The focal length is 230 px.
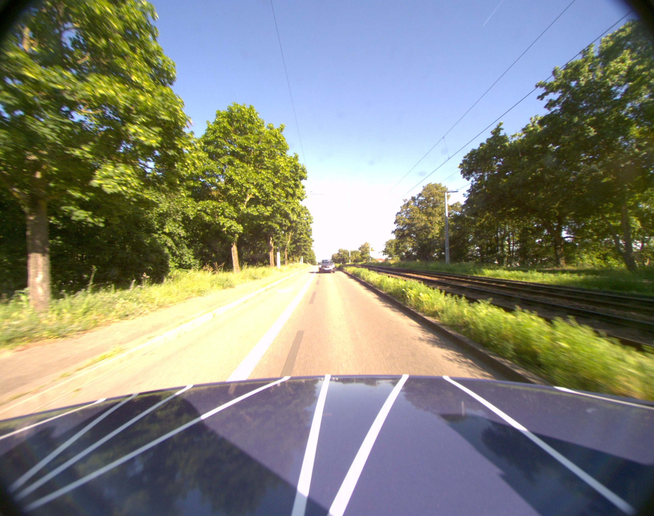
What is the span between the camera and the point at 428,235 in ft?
124

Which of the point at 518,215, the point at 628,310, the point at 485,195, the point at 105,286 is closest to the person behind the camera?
the point at 628,310

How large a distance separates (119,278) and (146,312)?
290 inches

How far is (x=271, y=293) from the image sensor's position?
11906 mm

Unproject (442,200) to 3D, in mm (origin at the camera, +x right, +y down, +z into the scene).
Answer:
(18831, -9787, 37740)

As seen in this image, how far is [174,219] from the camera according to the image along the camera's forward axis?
14.4 metres

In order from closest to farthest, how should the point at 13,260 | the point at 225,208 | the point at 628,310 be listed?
the point at 628,310 < the point at 13,260 < the point at 225,208

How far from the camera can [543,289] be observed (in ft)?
31.8

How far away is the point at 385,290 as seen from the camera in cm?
971

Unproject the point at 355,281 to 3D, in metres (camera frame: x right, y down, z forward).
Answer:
(1.94, 1.45, 16.37)

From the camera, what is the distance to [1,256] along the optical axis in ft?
24.9

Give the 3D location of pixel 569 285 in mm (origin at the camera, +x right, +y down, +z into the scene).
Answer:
(10292, 1053, 9794)

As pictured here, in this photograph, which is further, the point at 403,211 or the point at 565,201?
the point at 403,211

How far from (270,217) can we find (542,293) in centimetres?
1648

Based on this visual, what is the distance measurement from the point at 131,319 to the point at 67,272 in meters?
6.75

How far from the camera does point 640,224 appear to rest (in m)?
22.5

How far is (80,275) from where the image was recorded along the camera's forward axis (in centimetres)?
994

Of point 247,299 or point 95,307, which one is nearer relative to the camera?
point 95,307

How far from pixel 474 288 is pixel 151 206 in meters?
13.3

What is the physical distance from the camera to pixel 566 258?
24269 mm

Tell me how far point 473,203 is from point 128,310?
28933mm

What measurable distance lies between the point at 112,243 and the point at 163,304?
7.33 meters

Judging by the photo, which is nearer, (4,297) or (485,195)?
(4,297)
